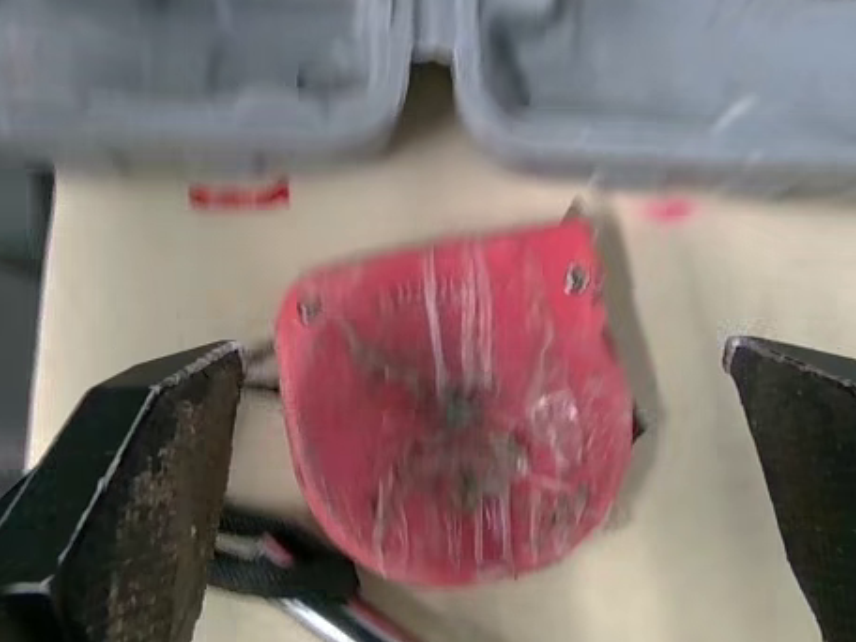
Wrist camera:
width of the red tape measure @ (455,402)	59 mm
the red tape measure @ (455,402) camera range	125 mm
